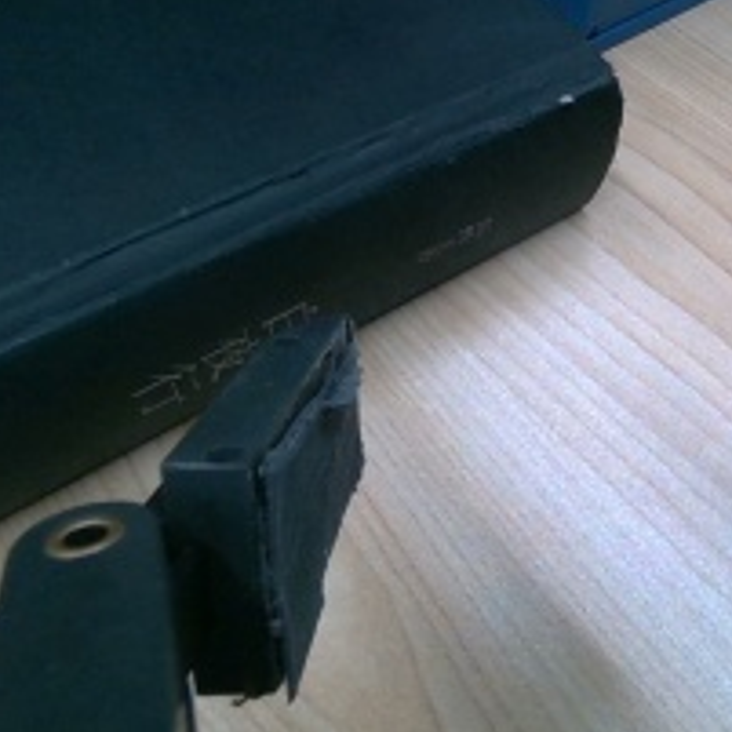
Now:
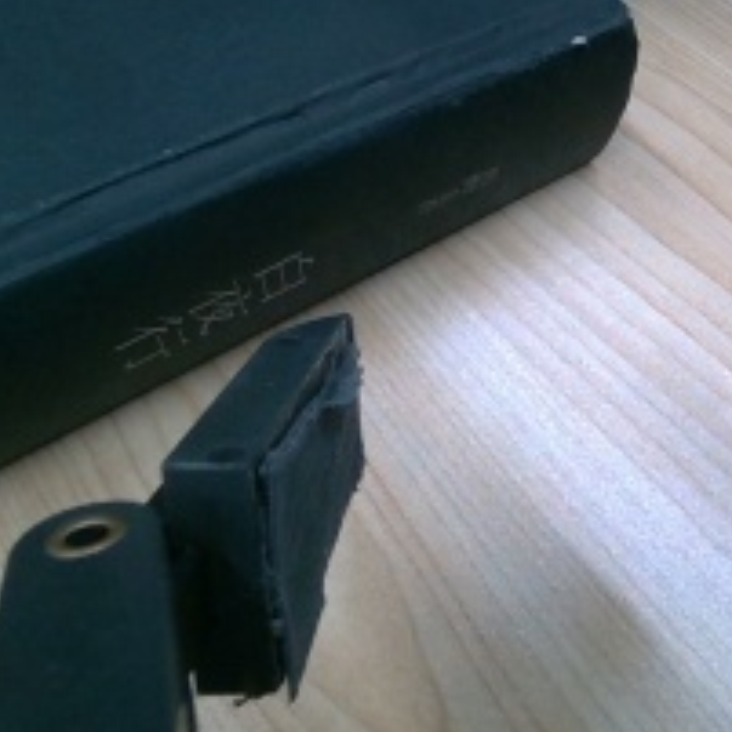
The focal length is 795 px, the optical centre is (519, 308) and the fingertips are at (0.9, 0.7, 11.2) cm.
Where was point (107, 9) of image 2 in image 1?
[127, 78]
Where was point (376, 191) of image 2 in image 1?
[377, 243]
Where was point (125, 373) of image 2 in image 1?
[141, 417]
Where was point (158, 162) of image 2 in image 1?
[175, 221]
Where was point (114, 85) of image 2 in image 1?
[134, 150]
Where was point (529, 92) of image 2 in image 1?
[520, 149]
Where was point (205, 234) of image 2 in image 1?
[217, 288]
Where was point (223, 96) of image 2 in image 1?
[235, 159]
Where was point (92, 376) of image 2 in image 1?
[110, 421]
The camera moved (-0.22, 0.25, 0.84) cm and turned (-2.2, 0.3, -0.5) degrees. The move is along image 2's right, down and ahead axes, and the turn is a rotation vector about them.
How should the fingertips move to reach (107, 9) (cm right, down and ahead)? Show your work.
In image 1: (127, 78)
Lens distortion: small
Corrected for the turn = (127, 78) rotated by (2.2, -0.3, 0.5) degrees = (119, 40)
Shift in y = 40 - 9 = 31 px
Pixels from centre = 40 - 308 = -268 px
Depth = (focal length * move down - pixels from centre * move ahead) / shift = (795 * 0.25 - (-268) * 0.84) / 31 = (198.75 - (-225.12)) / 31 = 423.87 / 31 = 13.7 cm
Right of the camera = (x - centre x) * depth / focal length = (107 - 519) * 13.7 / 795 = -7.1 cm
Down from the camera = (y - centre y) * depth / focal length = (9 - 308) * 13.7 / 795 = -5.2 cm
From the fingertips = (right, down, depth) - fingertips = (-7.1, -5.2, 13.7) - (0.9, 0.7, 11.2) = (-8.0, -5.9, 2.5) cm
Between the fingers? no
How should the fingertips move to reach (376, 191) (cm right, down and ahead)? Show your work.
In image 1: (377, 243)
Lens distortion: small
Corrected for the turn = (377, 243) rotated by (2.2, -0.3, 0.5) degrees = (373, 211)
Shift in y = 211 - 191 = 20 px
Pixels from centre = 211 - 308 = -97 px
Depth = (focal length * move down - pixels from centre * move ahead) / shift = (795 * 0.25 - (-97) * 0.84) / 20 = (198.75 - (-81.48)) / 20 = 280.23 / 20 = 14.0 cm
Right of the camera = (x - centre x) * depth / focal length = (376 - 519) * 14.0 / 795 = -2.5 cm
Down from the camera = (y - centre y) * depth / focal length = (191 - 308) * 14.0 / 795 = -2.1 cm
From the fingertips = (right, down, depth) - fingertips = (-2.5, -2.1, 14.0) - (0.9, 0.7, 11.2) = (-3.4, -2.8, 2.8) cm
Between the fingers? no
